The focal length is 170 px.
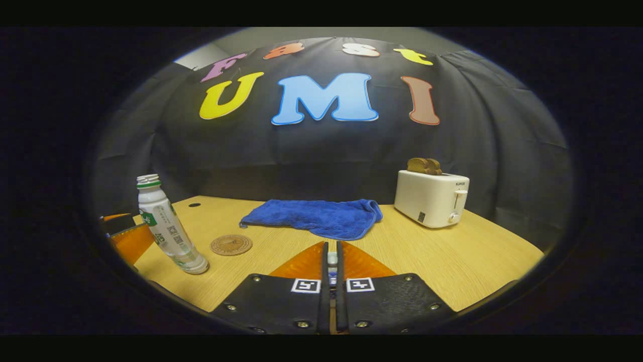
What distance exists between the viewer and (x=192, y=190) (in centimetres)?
64.7

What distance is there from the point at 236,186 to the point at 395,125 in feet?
2.296

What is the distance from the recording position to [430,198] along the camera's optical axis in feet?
1.060

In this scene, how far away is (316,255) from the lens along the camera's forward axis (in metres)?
0.116

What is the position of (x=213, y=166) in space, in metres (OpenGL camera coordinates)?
(-0.488, 0.162, -0.645)

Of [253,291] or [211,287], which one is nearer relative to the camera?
[253,291]

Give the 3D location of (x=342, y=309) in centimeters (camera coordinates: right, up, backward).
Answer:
(1.1, -5.6, -5.6)

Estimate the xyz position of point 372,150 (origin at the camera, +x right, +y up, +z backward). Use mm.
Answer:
(191, 184, -535)

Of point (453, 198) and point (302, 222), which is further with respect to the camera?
point (302, 222)

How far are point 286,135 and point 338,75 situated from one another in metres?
0.337

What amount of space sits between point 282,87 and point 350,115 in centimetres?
30.1

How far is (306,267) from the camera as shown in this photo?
9.6cm

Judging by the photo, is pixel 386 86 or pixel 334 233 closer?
pixel 334 233

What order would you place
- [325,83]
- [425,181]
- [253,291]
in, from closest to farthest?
[253,291] → [425,181] → [325,83]

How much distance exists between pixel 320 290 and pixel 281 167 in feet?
1.933

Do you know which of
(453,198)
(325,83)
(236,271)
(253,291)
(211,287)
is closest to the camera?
(253,291)

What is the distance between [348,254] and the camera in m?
0.116

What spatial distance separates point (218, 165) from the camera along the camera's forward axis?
2.120 ft

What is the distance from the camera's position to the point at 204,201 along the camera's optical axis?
0.649 m

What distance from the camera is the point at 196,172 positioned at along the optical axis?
0.626 metres

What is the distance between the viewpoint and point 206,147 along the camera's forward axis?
0.611 m

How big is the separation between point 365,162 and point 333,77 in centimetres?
39.6

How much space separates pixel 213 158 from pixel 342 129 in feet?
1.901
